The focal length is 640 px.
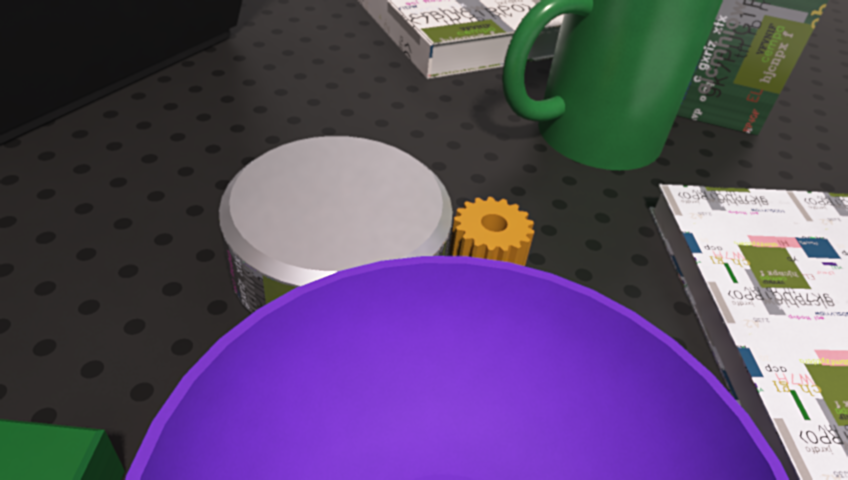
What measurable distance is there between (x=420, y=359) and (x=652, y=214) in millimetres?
152

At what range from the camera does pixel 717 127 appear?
360mm

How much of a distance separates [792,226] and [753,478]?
0.159 meters

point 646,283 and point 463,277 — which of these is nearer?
point 463,277

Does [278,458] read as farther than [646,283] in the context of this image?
No

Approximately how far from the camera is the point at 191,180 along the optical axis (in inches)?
11.36

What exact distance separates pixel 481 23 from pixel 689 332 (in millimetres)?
224

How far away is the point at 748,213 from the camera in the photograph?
11.06 inches

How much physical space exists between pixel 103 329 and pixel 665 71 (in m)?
0.252

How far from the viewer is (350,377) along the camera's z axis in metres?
0.195

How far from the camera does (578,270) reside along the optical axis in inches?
10.51

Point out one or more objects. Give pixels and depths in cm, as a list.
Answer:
- mug [610,75]: 29.0 cm
- can [327,214]: 22.7 cm

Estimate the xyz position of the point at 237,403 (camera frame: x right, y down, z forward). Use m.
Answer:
(-0.050, 0.043, 0.170)

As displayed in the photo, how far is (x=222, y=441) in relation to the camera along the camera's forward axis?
166 mm

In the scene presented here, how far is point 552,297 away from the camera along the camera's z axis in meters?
0.191

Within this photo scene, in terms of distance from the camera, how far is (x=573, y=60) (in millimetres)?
300

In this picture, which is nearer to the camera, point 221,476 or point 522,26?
point 221,476

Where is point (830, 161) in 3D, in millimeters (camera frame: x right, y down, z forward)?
(219, -42, 344)
